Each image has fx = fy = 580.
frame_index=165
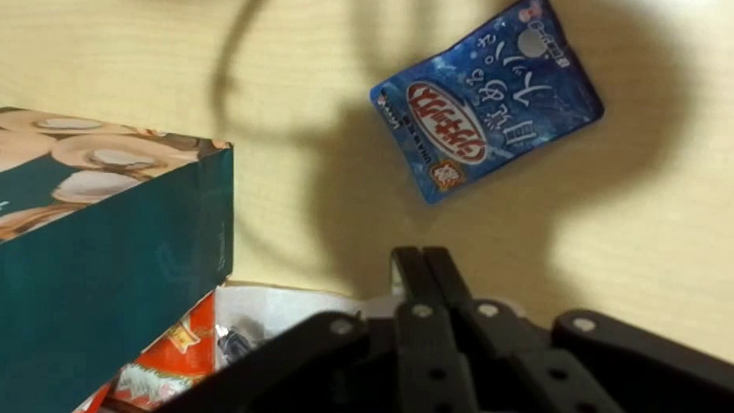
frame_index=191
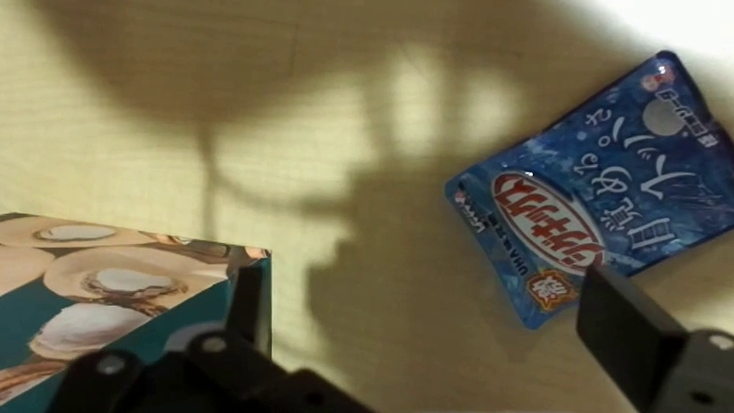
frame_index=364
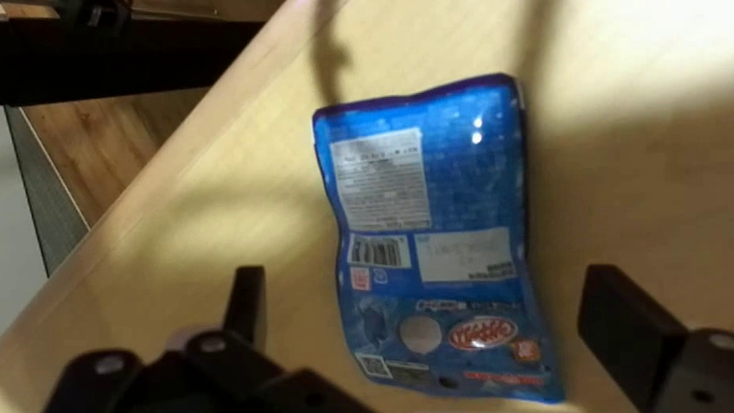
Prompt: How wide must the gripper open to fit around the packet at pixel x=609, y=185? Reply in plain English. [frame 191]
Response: In reality, the packet at pixel x=609, y=185 is 0.082 metres wide.

